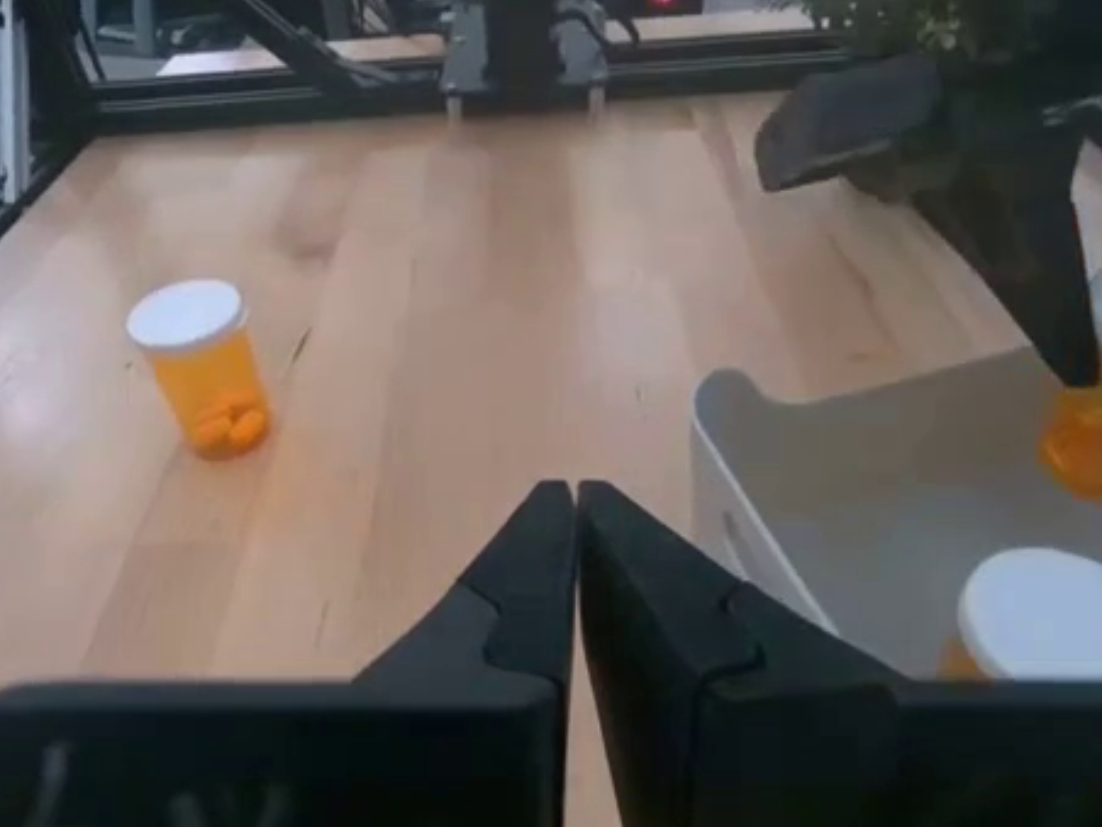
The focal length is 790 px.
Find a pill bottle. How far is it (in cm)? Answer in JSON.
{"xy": [191, 318], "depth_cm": 31.4}
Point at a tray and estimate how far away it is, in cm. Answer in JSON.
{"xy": [866, 489], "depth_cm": 30.1}
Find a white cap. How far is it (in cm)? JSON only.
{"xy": [1056, 618], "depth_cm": 18.4}
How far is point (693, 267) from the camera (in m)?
0.42
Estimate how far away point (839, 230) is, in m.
0.44
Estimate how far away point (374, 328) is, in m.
0.41
